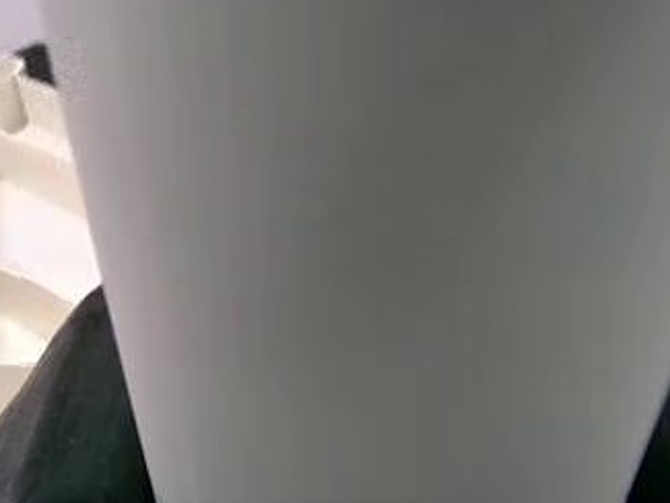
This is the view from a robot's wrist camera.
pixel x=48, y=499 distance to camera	6 centimeters.
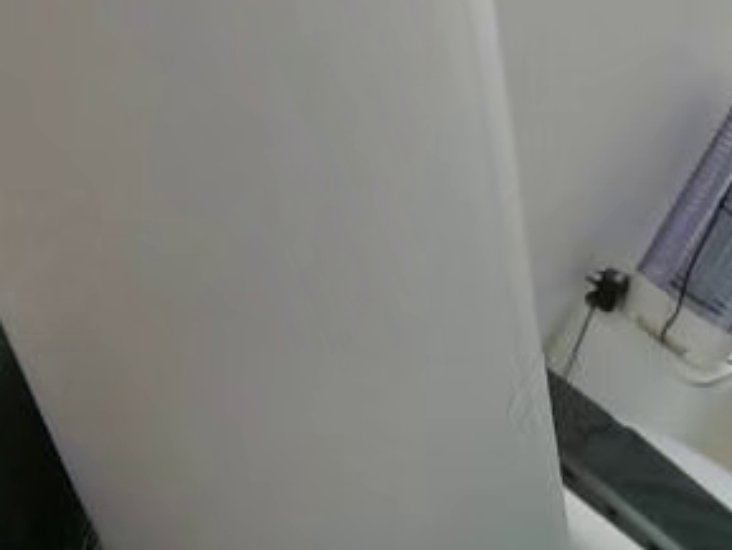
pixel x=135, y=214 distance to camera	6 centimeters.
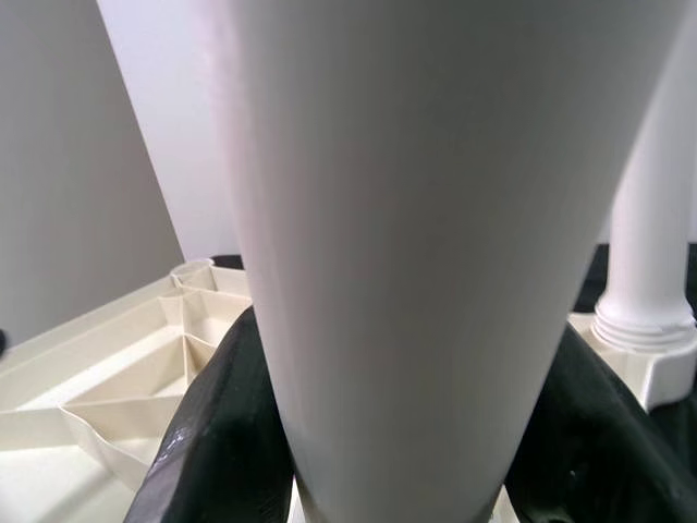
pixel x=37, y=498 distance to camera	26 centimeters.
